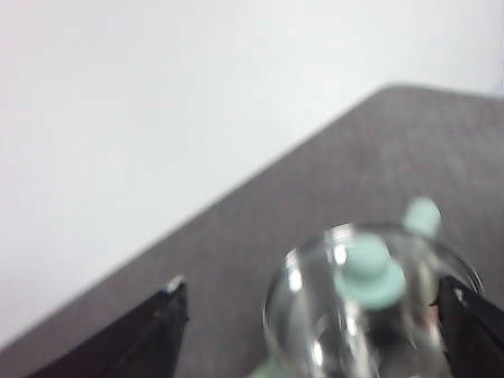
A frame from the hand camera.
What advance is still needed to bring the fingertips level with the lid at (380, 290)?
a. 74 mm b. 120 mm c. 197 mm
c.

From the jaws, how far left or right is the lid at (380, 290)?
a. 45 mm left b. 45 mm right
b.

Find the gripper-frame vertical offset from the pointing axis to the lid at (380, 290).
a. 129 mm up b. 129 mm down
b.

